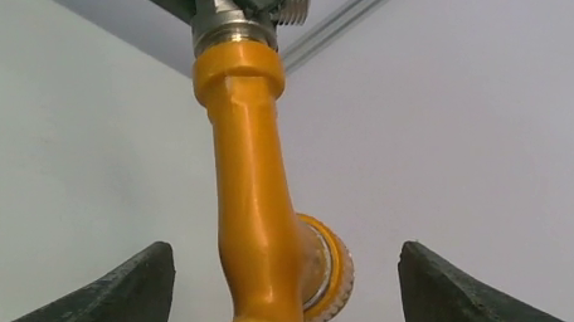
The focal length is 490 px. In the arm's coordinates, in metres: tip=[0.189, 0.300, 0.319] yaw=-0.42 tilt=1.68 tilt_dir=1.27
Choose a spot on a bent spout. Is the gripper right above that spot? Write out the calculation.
Bent spout: pixel (286, 266)
Going straight down, the gripper lands at: (286, 251)
Gap right in the image ≈ -0.013 m
Gap up in the image ≈ -0.021 m
Image right, in the arm's axes = (cos(yaw), sin(yaw)) = (cos(-0.42), sin(-0.42)) = (0.913, -0.408)
Image up, in the arm's axes = (-sin(yaw), cos(yaw)) = (0.408, 0.913)
Move = gap right × image right + gap up × image up = -0.013 × (0.913, -0.408) + (-0.021) × (0.408, 0.913) = (-0.020, -0.014) m
New position = tip + move = (0.189, 0.300) + (-0.020, -0.014) = (0.169, 0.286) m
Length of the move = √((-0.020)² + (-0.014)²) = 0.024 m
Lined up (within 0.02 m)? 0.024 ≥ 0.02, so no
